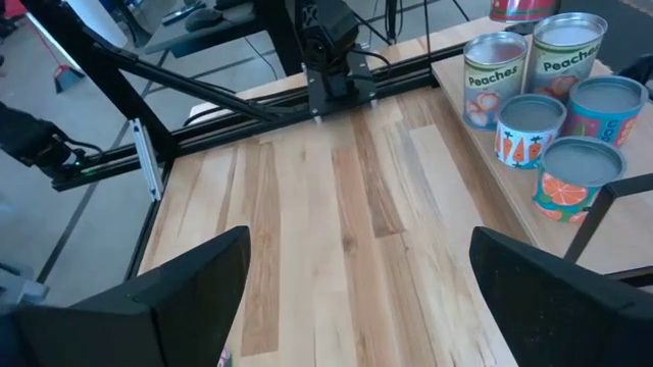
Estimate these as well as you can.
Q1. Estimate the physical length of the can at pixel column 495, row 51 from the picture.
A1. 4.5 in.

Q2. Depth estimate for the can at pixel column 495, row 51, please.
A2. 14.9 in.

